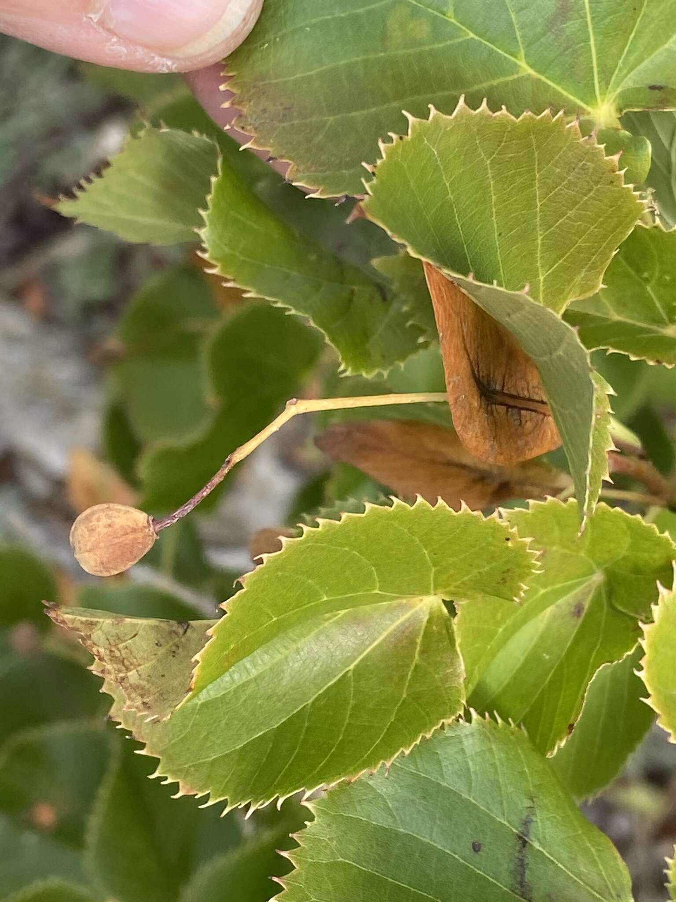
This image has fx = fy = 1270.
What's the depth to the yellowing leaf at pixel (335, 651) in centimetres?
Answer: 14.0 centimeters
Along the viewing direction, how far away is the dried seed capsule in centimetres?
Answer: 12.7 centimeters
Check whether the distance from the camera to the spot at (466, 133) is below 20 centimeters. (yes/no)
Answer: yes
Would you say the spot at (115, 530) sits under 30 centimeters away from the camera? (yes/no)
Answer: yes
How far does the spot at (434, 41) lie from the point of view of this shot in centimetres?
Answer: 14.1 centimeters
